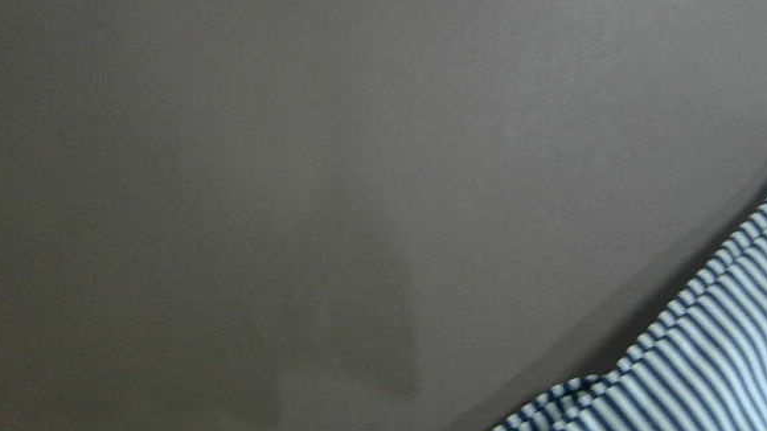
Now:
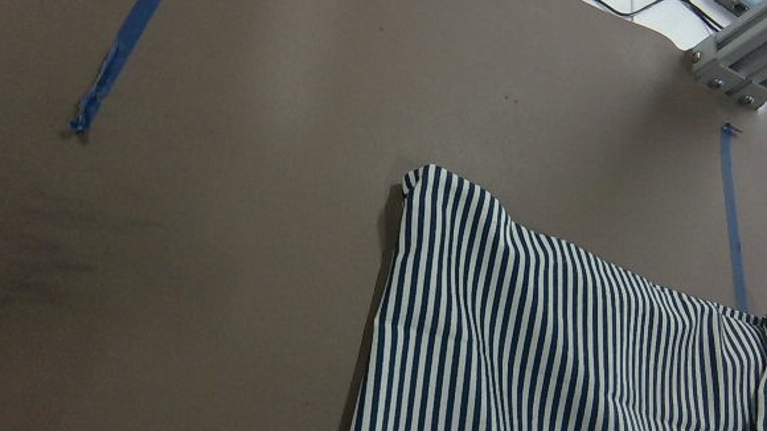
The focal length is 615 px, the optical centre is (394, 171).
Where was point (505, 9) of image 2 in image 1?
out of view
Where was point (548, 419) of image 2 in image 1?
out of view
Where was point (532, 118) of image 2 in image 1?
out of view
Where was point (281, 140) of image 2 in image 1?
out of view
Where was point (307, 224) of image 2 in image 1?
out of view
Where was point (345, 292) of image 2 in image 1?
out of view
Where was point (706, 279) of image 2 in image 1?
out of view
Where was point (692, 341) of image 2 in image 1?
out of view
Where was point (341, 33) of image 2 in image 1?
out of view
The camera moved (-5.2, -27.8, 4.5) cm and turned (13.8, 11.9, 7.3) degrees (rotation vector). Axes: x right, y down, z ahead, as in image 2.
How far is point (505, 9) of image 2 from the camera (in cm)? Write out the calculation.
In image 1: out of view, so can't triangulate
Depth ≈ 42.7 cm
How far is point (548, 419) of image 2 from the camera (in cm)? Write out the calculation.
In image 1: out of view, so can't triangulate
Depth ≈ 30.3 cm
